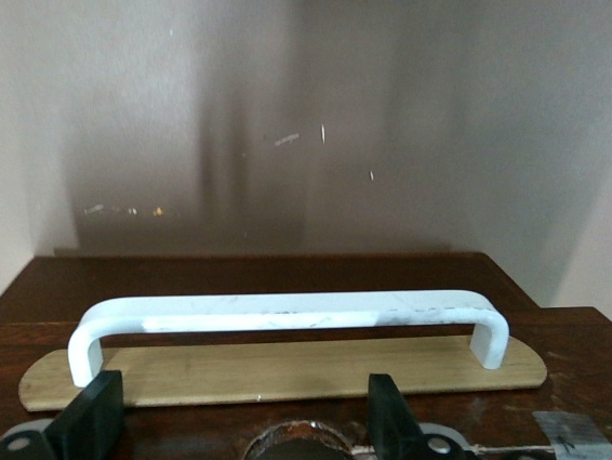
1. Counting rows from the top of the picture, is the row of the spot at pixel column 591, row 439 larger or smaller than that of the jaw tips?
Larger.
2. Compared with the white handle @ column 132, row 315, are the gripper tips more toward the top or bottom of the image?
Bottom.
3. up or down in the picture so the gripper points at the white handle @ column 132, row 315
up
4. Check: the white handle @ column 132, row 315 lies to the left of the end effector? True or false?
True.
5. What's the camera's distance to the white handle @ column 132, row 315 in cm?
14.9
